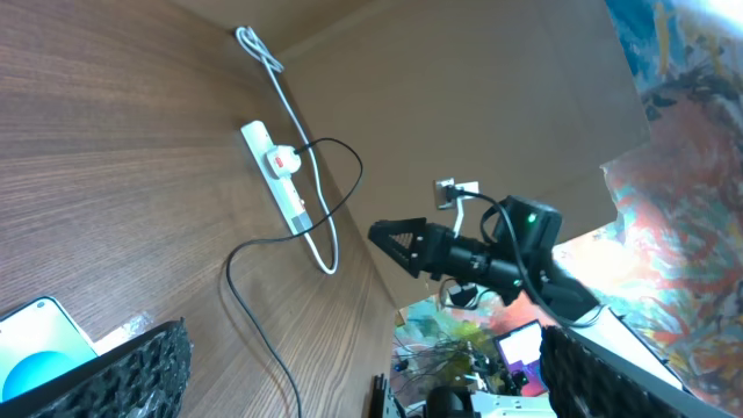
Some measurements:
Where does the phone near (44,343) sit laterally compared with the fingertips?
Answer:
195 mm to the left
by how far is the phone near (44,343) above or below the gripper axis in the wrist cam image
Answer:
97 mm down
Project the fingertip-to-phone near (44,343) vector onto the approach axis: how long is it?
Answer:
approximately 94 mm
